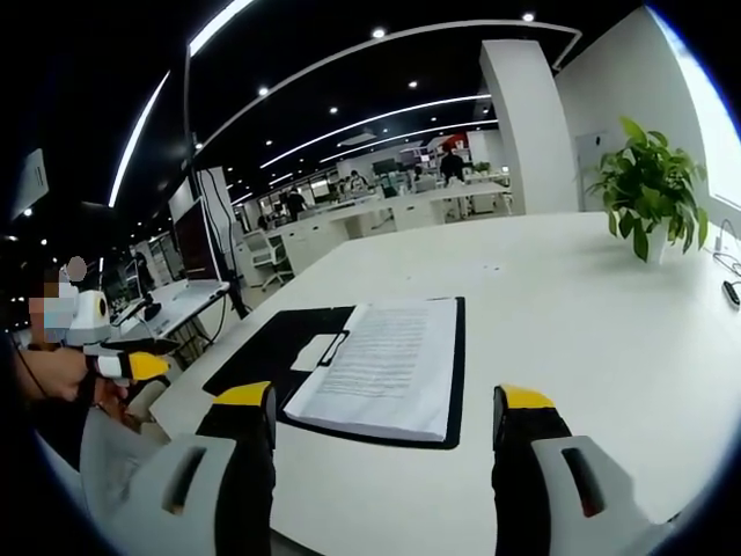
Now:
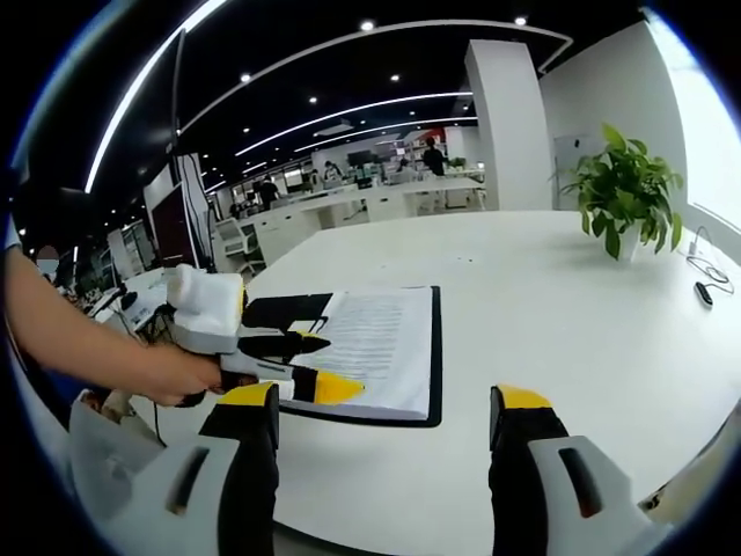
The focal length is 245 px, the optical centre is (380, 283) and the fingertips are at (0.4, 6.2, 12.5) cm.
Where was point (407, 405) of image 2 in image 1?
[424, 426]
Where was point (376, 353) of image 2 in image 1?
[396, 370]
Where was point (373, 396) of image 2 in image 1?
[390, 416]
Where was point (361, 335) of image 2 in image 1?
[382, 350]
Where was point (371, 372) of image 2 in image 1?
[389, 390]
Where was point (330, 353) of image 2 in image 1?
[349, 370]
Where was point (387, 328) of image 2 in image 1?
[409, 343]
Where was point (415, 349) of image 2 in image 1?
[436, 365]
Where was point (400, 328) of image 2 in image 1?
[422, 343]
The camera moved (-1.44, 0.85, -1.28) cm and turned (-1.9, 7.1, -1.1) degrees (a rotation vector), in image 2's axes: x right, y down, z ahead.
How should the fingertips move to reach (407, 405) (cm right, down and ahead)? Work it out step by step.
In image 1: (424, 426)
Lens distortion: too large to triangulate
Depth ≈ 25.2 cm
Right of the camera ≈ 3.1 cm
Down from the camera ≈ 13.8 cm
From the fingertips = (right, down, depth) - fingertips = (3.1, 13.8, 25.2) - (0.4, 6.2, 12.5) = (2.7, 7.6, 12.7) cm
Is that point where the fingertips would close? no
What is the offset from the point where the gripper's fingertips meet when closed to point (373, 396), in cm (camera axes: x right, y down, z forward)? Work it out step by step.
In image 1: (390, 416)
Lens distortion: too large to triangulate
Depth ≈ 27.2 cm
Right of the camera ≈ -0.8 cm
Down from the camera ≈ 13.6 cm
From the fingertips = (right, down, depth) - fingertips = (-0.8, 13.6, 27.2) - (0.4, 6.2, 12.5) = (-1.2, 7.4, 14.7) cm
Is that point where the fingertips would close? no
